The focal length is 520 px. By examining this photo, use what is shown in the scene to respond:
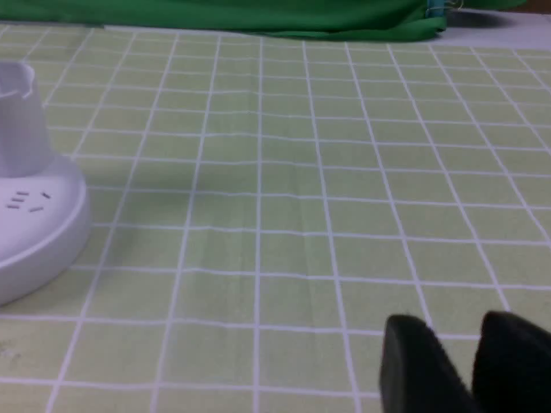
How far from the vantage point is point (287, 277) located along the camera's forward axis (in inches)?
12.51

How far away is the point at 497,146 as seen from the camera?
45.7cm

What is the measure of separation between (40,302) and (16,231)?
0.137 feet

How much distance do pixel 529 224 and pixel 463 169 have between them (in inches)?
2.84

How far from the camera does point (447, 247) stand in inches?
13.76

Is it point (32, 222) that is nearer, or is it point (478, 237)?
point (32, 222)

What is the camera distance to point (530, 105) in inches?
20.61

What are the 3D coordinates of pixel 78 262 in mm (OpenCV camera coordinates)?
(-120, 34, 315)

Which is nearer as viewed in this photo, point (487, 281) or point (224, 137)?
point (487, 281)

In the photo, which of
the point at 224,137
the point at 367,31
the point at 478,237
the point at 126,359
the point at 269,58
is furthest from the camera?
the point at 367,31

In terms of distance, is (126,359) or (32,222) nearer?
(126,359)

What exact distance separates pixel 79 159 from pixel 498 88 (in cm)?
42.0

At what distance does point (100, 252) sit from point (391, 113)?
0.30 metres

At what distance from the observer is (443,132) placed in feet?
1.55

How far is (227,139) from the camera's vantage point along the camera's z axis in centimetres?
43.8

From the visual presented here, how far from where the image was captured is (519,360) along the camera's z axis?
9.3 centimetres

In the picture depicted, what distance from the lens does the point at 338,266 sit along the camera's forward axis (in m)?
0.33

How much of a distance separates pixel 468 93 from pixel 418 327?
1.593 ft

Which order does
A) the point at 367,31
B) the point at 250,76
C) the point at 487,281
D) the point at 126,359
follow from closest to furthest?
the point at 126,359 < the point at 487,281 < the point at 250,76 < the point at 367,31

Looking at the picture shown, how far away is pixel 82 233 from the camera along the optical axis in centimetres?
31.8

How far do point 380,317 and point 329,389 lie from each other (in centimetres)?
5.8

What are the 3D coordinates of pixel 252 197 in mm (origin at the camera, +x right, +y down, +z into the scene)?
(-17, -6, 378)

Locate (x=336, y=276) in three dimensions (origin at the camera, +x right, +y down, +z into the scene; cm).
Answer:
(3.8, 4.3, 32.1)
